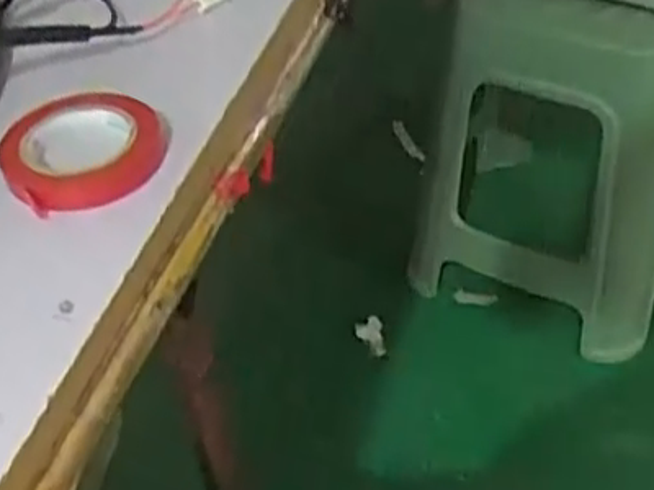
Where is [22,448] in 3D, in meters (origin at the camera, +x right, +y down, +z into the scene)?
(-0.089, 0.060, 0.276)

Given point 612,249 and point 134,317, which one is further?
point 612,249

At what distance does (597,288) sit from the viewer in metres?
1.264

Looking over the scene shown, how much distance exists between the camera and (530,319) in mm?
1341

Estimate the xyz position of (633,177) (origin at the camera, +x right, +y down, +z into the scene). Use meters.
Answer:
(0.387, -0.086, 1.164)

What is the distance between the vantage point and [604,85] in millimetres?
1053

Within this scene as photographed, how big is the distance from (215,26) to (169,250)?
156 millimetres

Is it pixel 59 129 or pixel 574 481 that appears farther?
pixel 574 481

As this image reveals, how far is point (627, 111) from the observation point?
1088mm

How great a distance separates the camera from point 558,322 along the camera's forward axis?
1308 mm

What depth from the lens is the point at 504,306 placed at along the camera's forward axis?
1341 mm

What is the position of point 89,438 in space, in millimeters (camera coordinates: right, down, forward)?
(-77, 62, 303)

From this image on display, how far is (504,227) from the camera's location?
1709 millimetres

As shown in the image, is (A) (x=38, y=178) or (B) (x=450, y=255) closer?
(A) (x=38, y=178)

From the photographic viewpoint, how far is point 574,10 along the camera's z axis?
1053 mm

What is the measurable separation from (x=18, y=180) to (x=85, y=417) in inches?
4.03

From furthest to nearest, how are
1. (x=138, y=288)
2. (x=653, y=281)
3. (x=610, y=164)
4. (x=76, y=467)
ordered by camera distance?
(x=653, y=281) → (x=610, y=164) → (x=138, y=288) → (x=76, y=467)

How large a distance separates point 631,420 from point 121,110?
3.371 feet

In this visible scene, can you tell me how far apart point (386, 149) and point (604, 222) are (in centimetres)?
45.2

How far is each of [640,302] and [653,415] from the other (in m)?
0.157

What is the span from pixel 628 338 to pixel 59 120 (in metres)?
1.091

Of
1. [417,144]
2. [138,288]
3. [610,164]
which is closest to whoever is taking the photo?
[138,288]

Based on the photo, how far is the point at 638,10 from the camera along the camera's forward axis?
1070 millimetres
